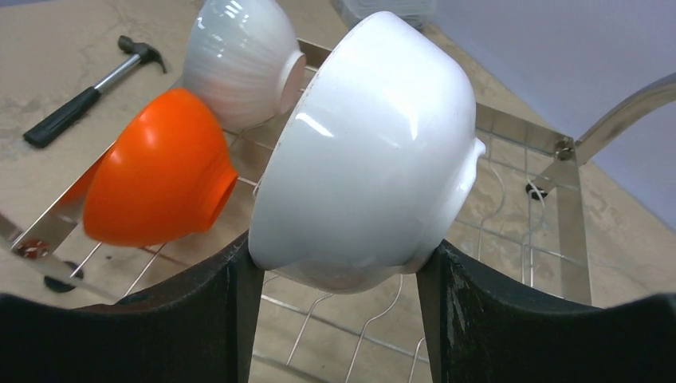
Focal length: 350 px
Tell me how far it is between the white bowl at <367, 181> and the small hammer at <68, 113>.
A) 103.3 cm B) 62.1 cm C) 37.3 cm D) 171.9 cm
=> C
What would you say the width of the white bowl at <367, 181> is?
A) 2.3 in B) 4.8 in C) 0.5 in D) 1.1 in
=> A
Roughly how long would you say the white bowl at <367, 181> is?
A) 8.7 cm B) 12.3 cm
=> A
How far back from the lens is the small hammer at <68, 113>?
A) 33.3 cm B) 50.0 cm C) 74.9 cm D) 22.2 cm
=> A
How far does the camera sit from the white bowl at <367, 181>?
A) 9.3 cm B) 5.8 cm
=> A
